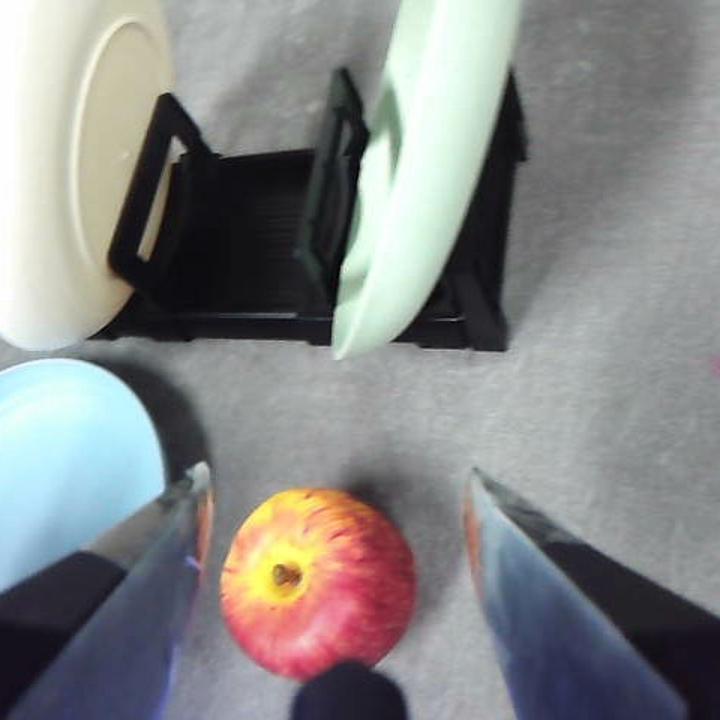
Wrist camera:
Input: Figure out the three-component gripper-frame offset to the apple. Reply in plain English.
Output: 0.3 inches to the left, 3.4 inches down and 3.1 inches forward, gripper frame.
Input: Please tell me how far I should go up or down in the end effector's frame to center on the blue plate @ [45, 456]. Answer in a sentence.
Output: The up/down offset of the blue plate @ [45, 456] from the tool axis, in the gripper frame, is 4.7 inches down.
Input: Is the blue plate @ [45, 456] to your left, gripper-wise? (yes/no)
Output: yes
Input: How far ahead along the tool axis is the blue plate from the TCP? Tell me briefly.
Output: Around 8.8 inches forward.
